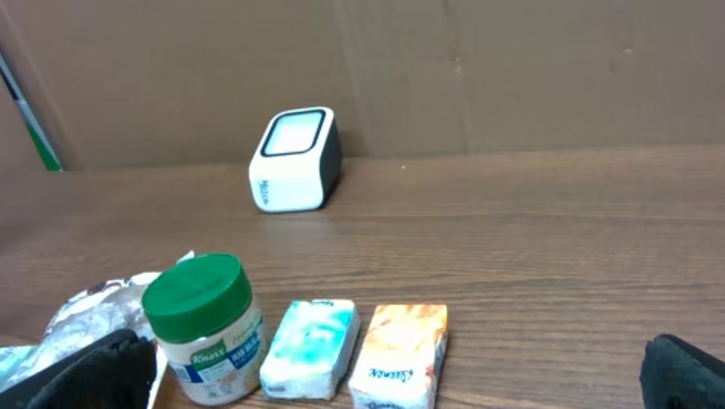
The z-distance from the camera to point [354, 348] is 37 cm.
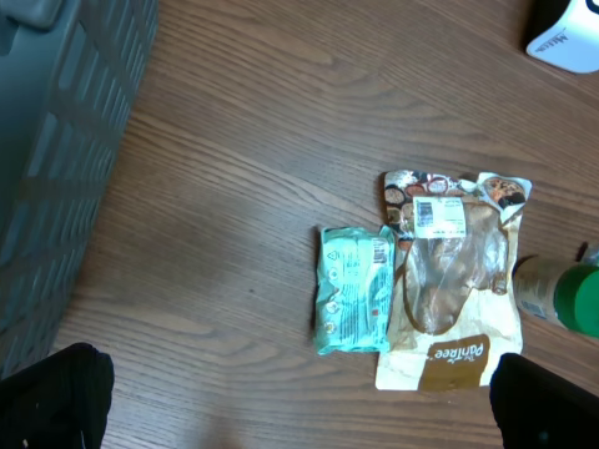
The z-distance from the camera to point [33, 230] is 17 cm.
